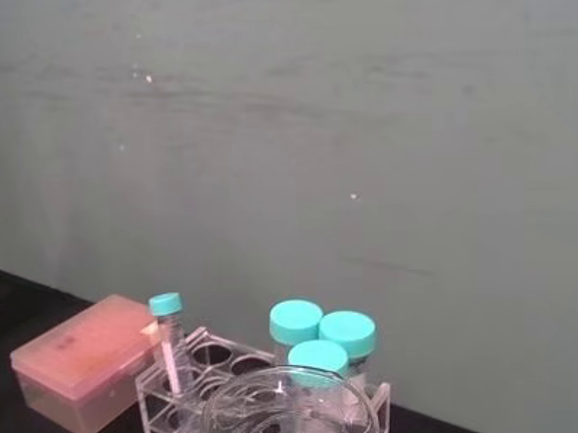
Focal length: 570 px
**Question:** Estimate the distance between the camera and the point at column 410, row 49. Measure in millimeters.
**Answer:** 636

**Question:** Between the point at column 152, row 154 and the point at column 36, row 190, how far is it in millimeters?
**Answer:** 338

**Question:** Depth reading at the point at column 481, row 338 in millimeters?
**Answer:** 715

**Question:** Would you say the point at column 425, row 274 sits under 470 mm away from the camera?
**Answer:** Nope

